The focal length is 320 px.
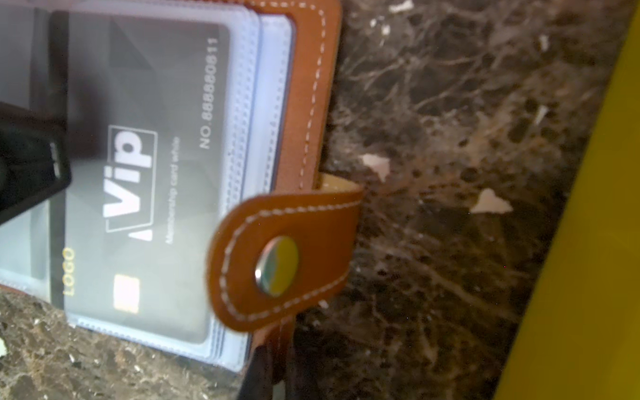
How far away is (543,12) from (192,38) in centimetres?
8.3

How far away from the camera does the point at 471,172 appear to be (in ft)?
0.28

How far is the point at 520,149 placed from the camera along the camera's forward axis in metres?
0.08

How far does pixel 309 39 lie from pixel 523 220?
0.07 meters

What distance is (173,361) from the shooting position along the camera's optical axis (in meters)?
0.11

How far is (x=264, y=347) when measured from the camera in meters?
0.09

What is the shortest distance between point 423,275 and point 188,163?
0.07m

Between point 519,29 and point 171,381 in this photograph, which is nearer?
point 519,29

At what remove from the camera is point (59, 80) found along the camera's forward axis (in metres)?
0.08

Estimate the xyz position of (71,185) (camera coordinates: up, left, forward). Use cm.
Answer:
(0.4, 7.4, 8.5)

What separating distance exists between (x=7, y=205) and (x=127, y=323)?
47mm

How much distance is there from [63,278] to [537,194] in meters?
0.14

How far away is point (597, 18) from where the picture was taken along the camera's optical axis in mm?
76

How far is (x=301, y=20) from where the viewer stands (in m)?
0.08

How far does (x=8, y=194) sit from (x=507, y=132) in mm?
121

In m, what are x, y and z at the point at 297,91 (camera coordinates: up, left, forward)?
(0.026, 0.006, 0.079)

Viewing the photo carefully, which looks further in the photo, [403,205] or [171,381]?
[171,381]

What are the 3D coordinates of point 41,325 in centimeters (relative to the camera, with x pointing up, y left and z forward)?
(-4.7, 11.2, 11.6)

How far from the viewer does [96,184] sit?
0.09 meters

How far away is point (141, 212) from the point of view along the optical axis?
0.09 m
